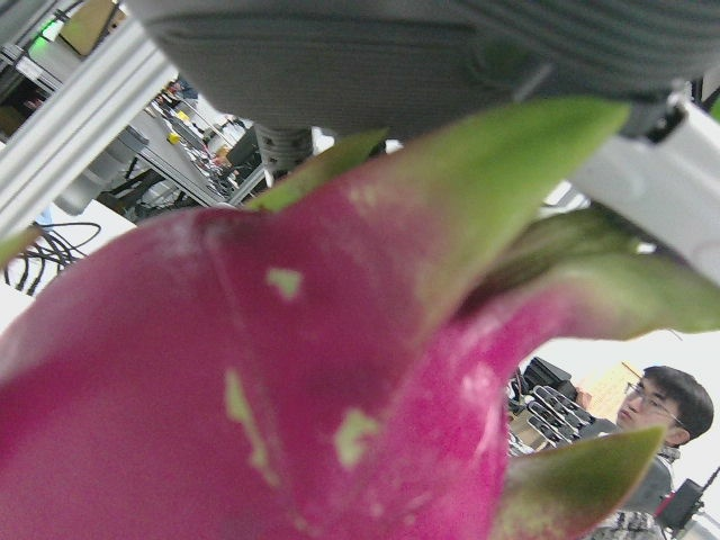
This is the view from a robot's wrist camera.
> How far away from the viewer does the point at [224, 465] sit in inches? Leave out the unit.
3.0
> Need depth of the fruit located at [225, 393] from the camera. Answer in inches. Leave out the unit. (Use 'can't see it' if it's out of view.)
3.0
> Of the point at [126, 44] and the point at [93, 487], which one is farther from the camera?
point at [126, 44]
